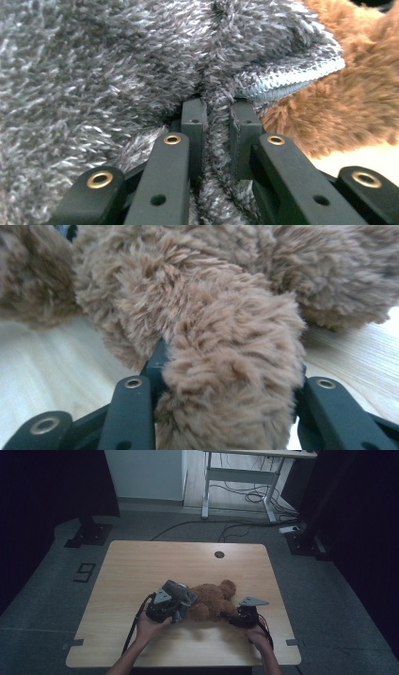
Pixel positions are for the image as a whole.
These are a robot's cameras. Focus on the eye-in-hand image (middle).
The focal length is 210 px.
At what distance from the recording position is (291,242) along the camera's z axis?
10.7 cm

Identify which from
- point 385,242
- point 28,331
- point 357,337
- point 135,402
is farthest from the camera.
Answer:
point 28,331

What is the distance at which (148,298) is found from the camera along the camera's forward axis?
3.33 inches

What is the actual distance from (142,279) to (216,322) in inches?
1.52

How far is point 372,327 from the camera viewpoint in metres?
0.157

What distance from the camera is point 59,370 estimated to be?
0.196 m

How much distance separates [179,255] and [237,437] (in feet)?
0.236

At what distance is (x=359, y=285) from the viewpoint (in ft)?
0.333

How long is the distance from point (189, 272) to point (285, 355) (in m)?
0.049

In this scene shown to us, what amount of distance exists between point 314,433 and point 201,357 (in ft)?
0.142

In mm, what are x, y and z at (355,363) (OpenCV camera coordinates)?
(110, 18, 143)

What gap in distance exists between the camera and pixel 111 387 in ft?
0.561

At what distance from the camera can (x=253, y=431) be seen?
0.062 m

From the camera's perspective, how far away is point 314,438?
65 mm

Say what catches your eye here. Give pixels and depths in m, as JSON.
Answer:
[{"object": "bear", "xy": [235, 380], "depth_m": 0.067}, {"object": "tabletop", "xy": [56, 365], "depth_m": 0.200}]

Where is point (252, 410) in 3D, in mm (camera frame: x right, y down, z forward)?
(17, 23, 64)

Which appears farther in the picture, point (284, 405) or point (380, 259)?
point (380, 259)

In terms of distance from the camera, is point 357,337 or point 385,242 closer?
point 385,242
